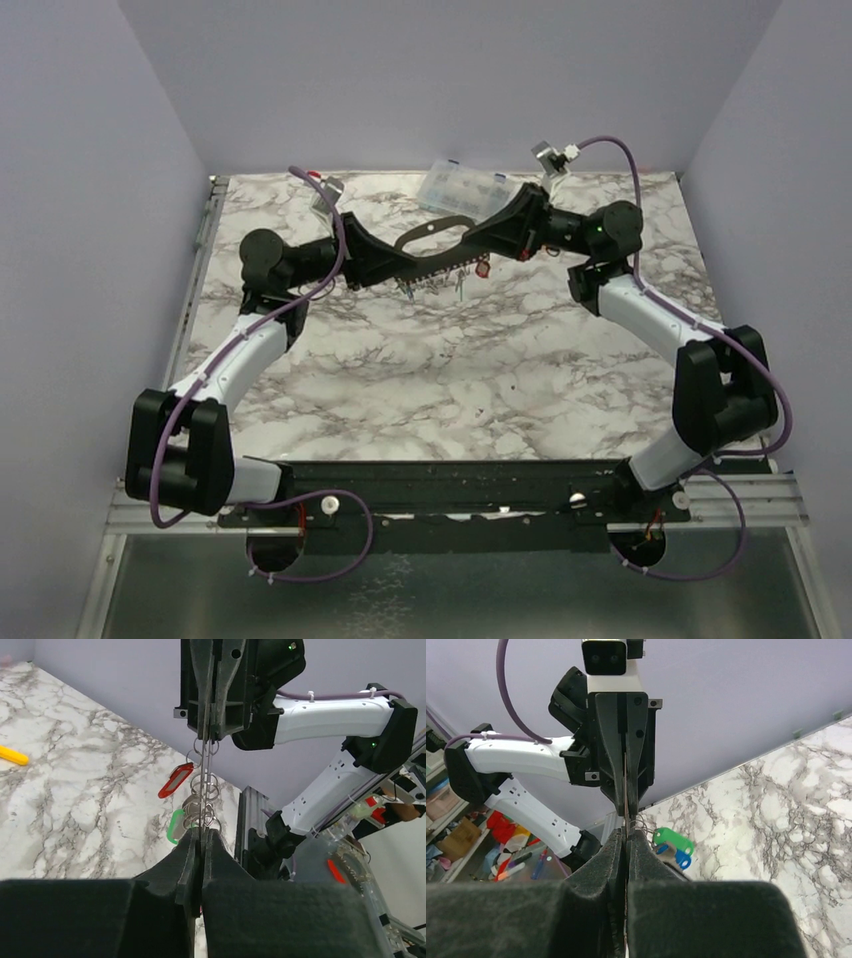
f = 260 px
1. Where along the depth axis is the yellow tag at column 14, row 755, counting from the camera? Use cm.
47.0 cm
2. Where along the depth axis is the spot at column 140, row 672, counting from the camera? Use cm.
73.0 cm
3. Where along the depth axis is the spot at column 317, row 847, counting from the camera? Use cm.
89.3 cm
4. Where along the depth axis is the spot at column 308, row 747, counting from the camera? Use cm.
80.2 cm
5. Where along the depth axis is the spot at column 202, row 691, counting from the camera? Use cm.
19.7 cm
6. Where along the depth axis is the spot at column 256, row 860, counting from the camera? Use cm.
65.2 cm
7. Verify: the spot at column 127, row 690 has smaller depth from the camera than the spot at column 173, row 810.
no
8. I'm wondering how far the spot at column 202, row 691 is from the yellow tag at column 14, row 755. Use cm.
44.9 cm
